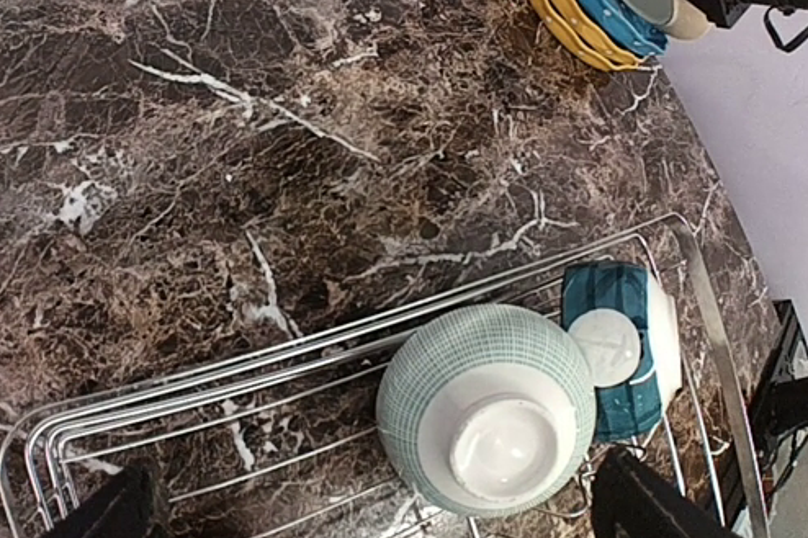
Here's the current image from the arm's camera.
Input: Is the dish rack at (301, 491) on the gripper's right or left side? Tell me briefly.
Output: For the dish rack, it's left.
Input: Tool tip moves 200 mm along its heading. Still short of the teal bowl at (486, 406) afterwards?
Output: No.
Input: Exercise: find the lateral displacement from the fingertips to the teal bowl at (486, 406). Measure in mm. Tell me briefly.
Output: Approximately 45 mm to the right.
Input: Tell me how far into the scene the dish rack sits, measured from the camera. Measure in mm. Tell me briefly.
Output: I'd say 266 mm.
Input: To center the gripper's aim on the dish rack, which vertical direction in the camera picture? Tell me briefly.
Output: Down, toward the dish rack.
